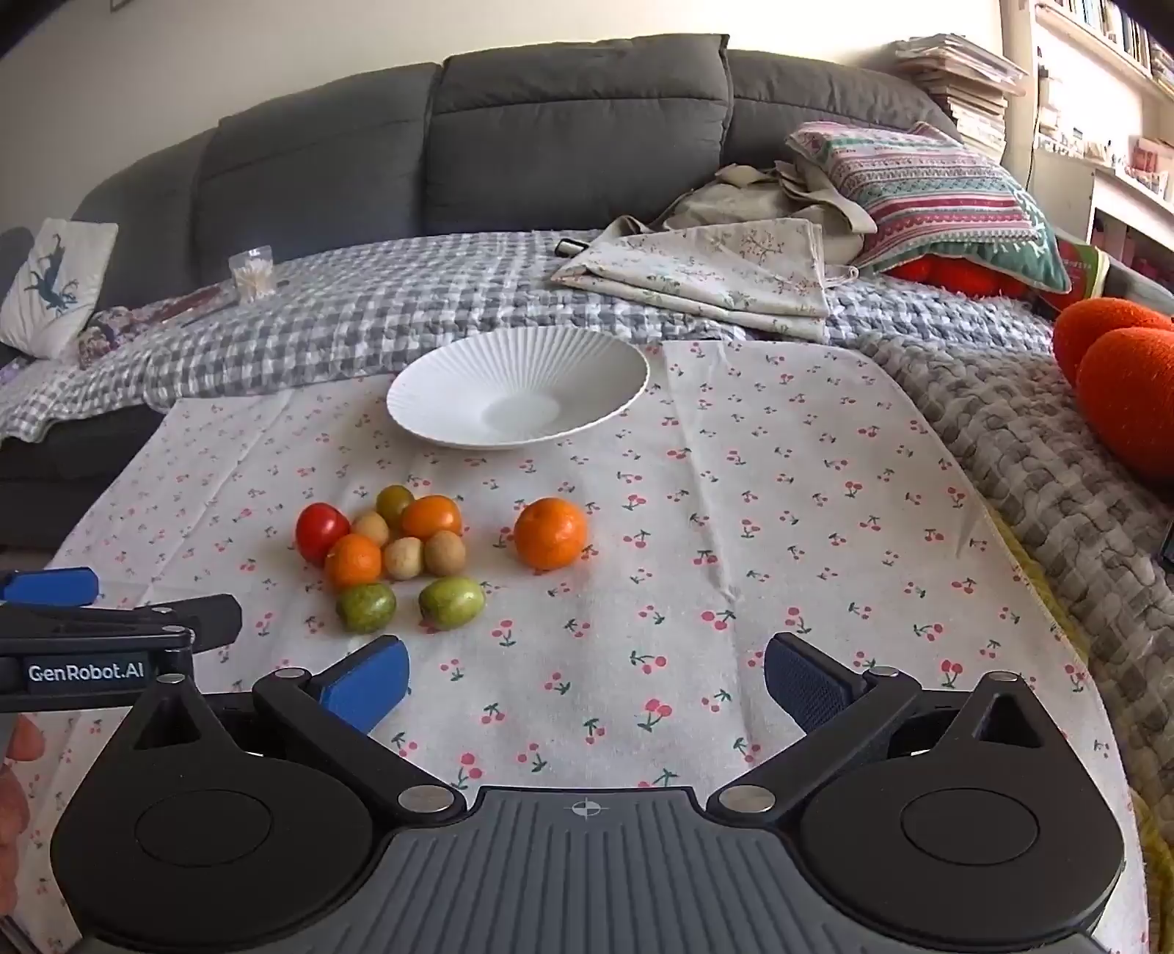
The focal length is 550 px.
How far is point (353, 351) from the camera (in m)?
0.54
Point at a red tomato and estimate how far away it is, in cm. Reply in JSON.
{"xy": [323, 525], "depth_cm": 31.6}
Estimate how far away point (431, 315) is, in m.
0.55
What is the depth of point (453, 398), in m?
0.46
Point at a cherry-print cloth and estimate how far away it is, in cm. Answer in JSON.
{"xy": [772, 488], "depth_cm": 36.5}
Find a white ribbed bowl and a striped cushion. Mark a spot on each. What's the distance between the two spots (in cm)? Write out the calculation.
White ribbed bowl: at (511, 385), depth ~ 49.0 cm
Striped cushion: at (927, 190), depth ~ 53.8 cm
Gap across the image ~ 60.8 cm
Depth gap = 53.8 - 49.0 = 4.8 cm
Straight-line distance = sqrt(gap across the image**2 + depth gap**2) = sqrt(60.8**2 + 4.8**2) = 61.0 cm
